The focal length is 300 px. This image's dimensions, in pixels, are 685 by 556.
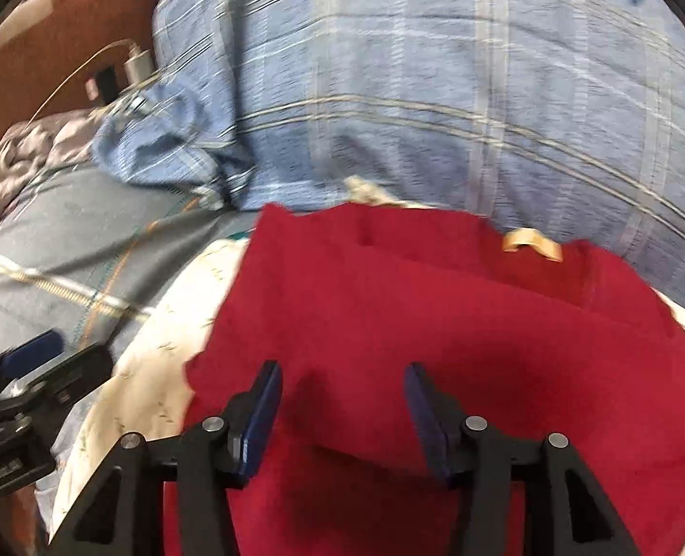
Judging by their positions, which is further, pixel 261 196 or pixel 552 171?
pixel 261 196

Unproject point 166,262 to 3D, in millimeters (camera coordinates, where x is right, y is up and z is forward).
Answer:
(-176, 17, 256)

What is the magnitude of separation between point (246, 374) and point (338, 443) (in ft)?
0.19

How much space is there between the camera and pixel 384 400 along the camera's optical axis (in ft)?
0.40

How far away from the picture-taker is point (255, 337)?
0.489ft

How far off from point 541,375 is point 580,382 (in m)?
0.02

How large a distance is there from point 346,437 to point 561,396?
10.1cm

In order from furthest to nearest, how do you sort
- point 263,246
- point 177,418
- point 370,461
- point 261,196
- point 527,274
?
point 261,196 > point 263,246 > point 527,274 > point 177,418 > point 370,461

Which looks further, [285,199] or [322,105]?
[285,199]

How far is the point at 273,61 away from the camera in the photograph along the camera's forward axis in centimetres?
23.4

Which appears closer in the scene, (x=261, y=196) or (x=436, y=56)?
(x=436, y=56)

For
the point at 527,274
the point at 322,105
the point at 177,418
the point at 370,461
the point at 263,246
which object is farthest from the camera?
the point at 322,105

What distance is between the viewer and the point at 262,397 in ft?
0.28

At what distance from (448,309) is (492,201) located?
0.12 meters

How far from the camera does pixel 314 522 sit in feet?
0.28

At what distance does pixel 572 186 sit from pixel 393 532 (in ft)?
0.82

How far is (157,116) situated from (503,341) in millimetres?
386

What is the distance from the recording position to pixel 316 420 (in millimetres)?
119

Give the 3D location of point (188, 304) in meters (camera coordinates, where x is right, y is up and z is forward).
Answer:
(-0.116, -0.019, 0.200)

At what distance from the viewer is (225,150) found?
281 millimetres

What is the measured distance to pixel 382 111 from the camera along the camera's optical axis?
21.1 cm

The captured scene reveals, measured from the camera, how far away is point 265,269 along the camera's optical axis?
0.609ft

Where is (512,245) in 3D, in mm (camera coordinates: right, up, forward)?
(126, 25, 191)
